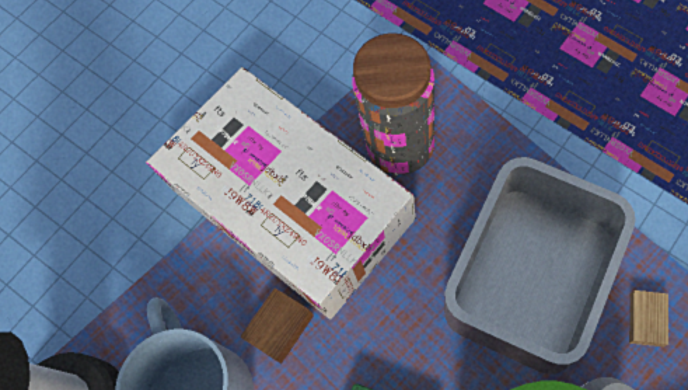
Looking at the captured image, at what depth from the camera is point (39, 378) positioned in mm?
516

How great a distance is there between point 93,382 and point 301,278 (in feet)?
0.586

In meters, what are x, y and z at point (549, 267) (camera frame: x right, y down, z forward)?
(0.175, 0.062, 0.602)

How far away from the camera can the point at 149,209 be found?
671mm

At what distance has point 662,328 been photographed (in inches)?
22.12

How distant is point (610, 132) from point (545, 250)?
0.851 metres

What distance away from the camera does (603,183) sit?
24.74 inches

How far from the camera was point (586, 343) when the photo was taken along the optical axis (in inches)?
20.51

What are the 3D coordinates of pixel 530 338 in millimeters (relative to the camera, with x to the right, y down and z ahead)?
(153, 118, 584)

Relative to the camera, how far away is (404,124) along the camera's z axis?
0.551m

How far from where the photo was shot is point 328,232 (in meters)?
0.574

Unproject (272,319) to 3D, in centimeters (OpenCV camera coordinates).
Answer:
(-5.6, 10.0, 59.6)

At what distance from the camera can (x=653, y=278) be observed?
0.591 metres

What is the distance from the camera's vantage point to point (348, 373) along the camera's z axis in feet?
1.956
